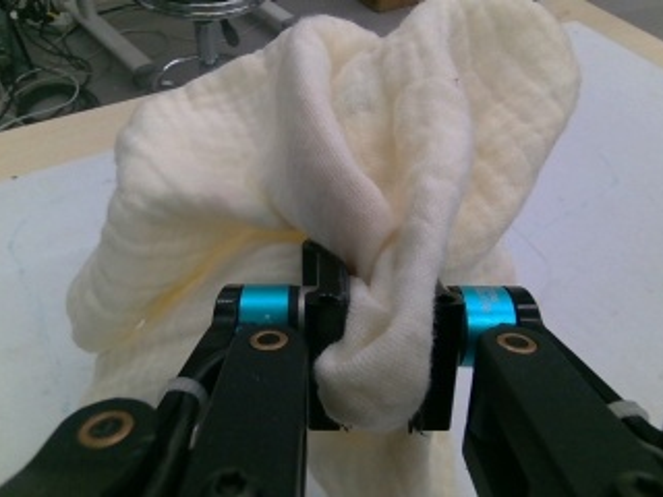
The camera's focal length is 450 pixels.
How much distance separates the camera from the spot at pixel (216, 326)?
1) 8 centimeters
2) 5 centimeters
1
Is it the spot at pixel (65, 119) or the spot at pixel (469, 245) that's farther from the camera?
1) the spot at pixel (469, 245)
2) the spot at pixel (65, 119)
2
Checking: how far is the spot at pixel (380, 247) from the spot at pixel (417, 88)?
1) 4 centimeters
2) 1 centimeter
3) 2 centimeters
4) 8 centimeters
1
